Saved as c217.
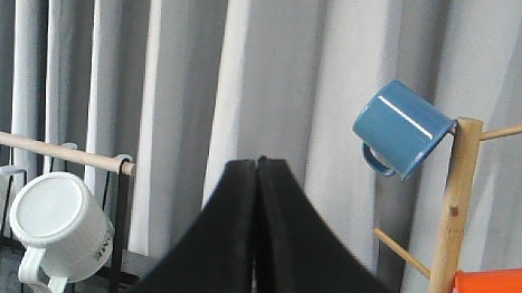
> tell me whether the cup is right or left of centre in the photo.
left
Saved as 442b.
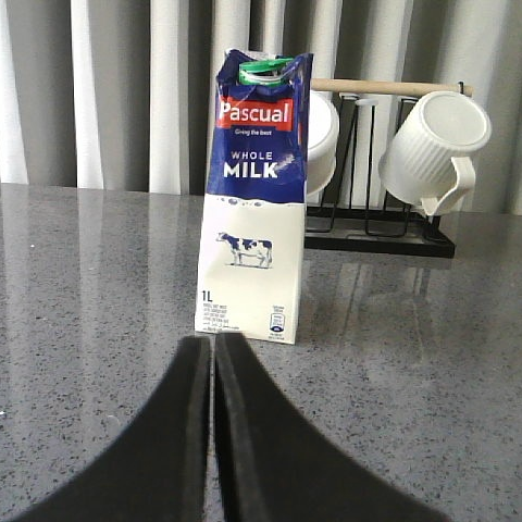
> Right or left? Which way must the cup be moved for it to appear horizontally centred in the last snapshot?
left
